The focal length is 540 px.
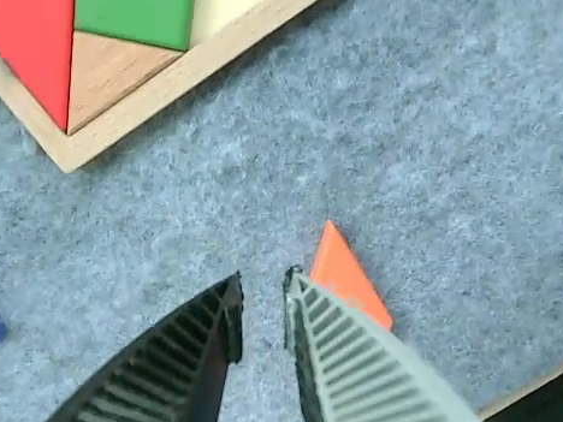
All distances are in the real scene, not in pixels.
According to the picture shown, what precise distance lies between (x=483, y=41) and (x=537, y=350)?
0.404 ft

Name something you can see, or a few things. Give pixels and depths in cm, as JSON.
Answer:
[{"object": "large red triangle", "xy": [12, 7], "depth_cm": 16.7}, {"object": "tray", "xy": [248, 34], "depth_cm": 17.1}, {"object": "orange parallelogram", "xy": [349, 277], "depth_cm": 20.0}]

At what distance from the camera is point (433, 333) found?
8.54 inches

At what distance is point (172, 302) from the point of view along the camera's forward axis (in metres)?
0.213

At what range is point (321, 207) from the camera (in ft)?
0.654

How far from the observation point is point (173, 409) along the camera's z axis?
88mm

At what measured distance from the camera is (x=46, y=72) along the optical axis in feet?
0.570

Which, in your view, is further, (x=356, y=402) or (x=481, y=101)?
(x=481, y=101)

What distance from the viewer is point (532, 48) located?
0.587ft

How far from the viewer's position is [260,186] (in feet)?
0.645

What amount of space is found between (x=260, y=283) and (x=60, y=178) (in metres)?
0.084

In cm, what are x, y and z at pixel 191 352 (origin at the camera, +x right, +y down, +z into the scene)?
(-1.7, 2.7, 10.2)

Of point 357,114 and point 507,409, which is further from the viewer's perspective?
point 507,409

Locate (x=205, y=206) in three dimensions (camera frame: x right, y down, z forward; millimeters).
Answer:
(-28, -2, 199)

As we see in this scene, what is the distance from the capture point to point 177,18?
168mm

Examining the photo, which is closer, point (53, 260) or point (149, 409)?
point (149, 409)

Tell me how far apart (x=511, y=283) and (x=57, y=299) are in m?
0.176

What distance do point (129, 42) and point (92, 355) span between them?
0.418 feet
